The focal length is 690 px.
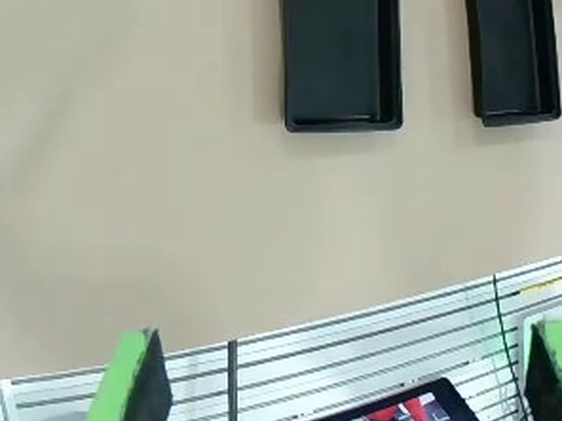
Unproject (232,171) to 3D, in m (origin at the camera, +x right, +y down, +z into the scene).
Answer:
(-0.048, -0.038, 0.676)

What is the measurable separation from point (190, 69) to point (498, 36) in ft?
1.320

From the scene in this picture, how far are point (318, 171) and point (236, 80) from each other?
131 millimetres

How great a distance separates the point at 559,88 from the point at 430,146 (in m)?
0.209

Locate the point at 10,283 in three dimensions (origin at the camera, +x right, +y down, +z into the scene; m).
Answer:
(-0.248, 0.071, 0.594)

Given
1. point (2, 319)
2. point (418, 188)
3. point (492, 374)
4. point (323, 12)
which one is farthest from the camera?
point (492, 374)

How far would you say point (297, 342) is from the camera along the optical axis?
34.87 inches

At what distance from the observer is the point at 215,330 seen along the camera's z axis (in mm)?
686

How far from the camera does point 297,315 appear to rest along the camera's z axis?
72.3 cm

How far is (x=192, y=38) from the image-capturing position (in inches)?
25.32

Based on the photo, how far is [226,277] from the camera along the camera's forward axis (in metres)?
0.684

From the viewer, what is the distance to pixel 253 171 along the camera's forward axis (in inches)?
26.95

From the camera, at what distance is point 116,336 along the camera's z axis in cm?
64.2

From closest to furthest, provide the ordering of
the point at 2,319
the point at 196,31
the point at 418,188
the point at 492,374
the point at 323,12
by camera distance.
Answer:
the point at 2,319 → the point at 196,31 → the point at 323,12 → the point at 418,188 → the point at 492,374

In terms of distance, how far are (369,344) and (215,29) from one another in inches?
19.47

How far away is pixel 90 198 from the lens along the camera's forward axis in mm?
619

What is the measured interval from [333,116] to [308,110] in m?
0.030

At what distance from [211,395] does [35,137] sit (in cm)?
41.1

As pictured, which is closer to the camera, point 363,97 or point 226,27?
point 226,27

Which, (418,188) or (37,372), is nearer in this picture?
(37,372)

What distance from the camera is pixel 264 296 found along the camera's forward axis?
705 mm

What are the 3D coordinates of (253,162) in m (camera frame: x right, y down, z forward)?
(-0.028, -0.048, 0.683)

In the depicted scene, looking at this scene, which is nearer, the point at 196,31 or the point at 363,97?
the point at 196,31
